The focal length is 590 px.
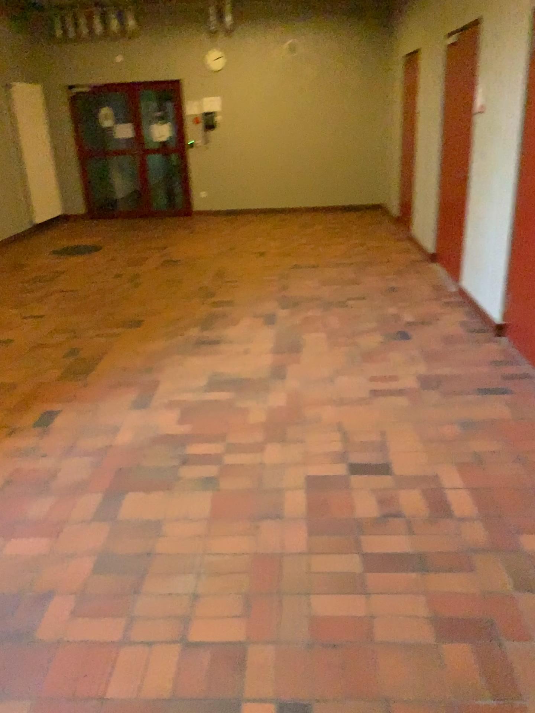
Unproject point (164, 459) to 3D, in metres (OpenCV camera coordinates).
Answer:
(-0.50, 0.54, 2.91)

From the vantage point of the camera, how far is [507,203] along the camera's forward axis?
3.97 meters

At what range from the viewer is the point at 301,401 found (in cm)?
343

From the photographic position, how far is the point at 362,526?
93.5 inches

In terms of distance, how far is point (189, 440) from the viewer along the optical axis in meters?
3.07

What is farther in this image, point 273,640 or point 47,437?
point 47,437

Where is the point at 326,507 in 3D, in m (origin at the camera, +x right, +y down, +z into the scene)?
(0.25, 0.67, 2.51)

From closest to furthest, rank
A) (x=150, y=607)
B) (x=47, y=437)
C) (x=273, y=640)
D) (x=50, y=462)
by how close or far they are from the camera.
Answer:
(x=273, y=640) < (x=150, y=607) < (x=50, y=462) < (x=47, y=437)

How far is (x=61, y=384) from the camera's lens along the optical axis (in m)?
3.78

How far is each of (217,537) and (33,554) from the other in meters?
0.71

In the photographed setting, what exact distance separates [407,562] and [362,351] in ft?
6.89

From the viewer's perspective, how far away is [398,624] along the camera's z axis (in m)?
1.92

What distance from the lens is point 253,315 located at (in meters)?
4.97

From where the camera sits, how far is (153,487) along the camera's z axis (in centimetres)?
269

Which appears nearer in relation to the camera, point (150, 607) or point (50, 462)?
point (150, 607)

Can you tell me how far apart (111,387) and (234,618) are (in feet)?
6.68

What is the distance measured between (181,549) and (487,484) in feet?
4.42

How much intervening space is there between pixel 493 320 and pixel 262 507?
262 cm

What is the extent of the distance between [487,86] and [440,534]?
133 inches

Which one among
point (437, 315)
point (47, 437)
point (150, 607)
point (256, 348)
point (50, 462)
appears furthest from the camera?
point (437, 315)

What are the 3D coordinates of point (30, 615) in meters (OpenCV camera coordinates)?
(-0.80, 0.91, 2.02)

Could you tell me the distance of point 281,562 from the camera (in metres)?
2.21

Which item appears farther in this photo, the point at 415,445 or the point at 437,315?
the point at 437,315
